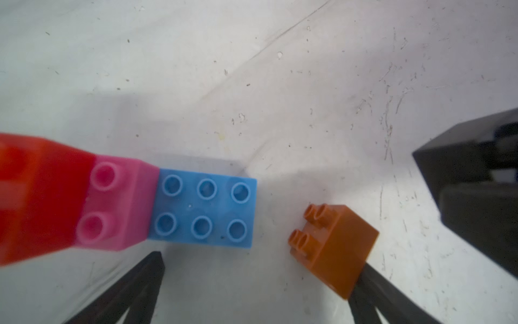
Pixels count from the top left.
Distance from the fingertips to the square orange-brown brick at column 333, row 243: 41 millimetres.
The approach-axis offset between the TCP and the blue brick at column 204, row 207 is 6 millimetres.
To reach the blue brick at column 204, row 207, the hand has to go left.
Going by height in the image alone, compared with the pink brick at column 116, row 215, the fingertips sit lower.
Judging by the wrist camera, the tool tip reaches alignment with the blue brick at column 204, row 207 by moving up.
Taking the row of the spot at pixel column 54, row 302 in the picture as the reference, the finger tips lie above it.
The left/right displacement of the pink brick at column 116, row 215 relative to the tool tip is 50 millimetres to the left.
